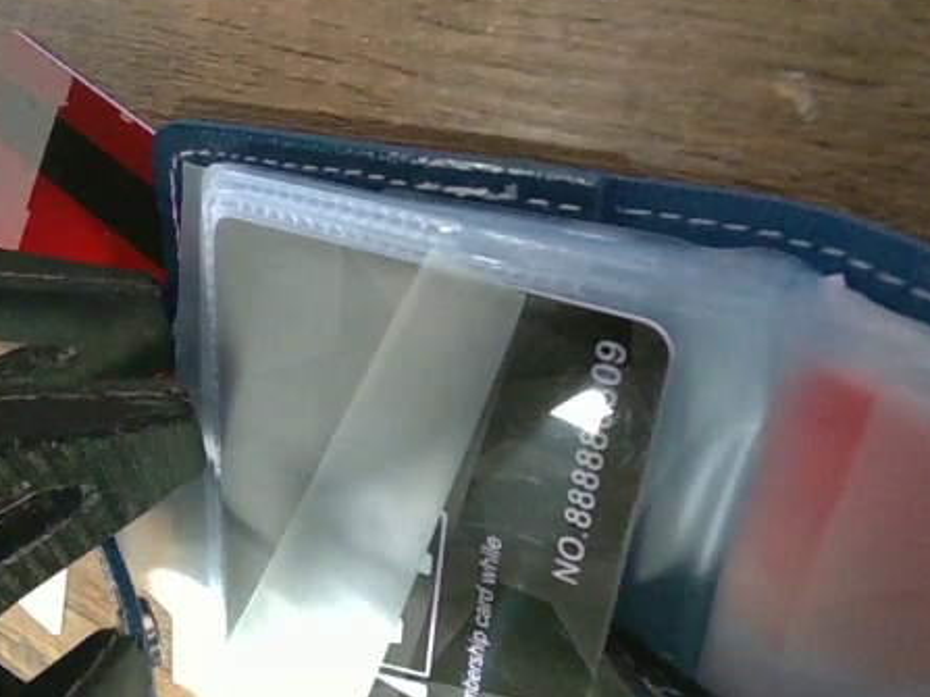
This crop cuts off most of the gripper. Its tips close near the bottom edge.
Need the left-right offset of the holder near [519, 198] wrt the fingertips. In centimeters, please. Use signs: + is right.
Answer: 1.6
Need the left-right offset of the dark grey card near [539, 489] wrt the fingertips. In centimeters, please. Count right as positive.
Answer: 1.8
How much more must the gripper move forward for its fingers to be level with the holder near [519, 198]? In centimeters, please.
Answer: 1.0
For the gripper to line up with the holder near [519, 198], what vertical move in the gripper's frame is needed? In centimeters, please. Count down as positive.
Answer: -5.4
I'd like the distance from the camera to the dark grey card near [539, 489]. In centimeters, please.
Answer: 8.3
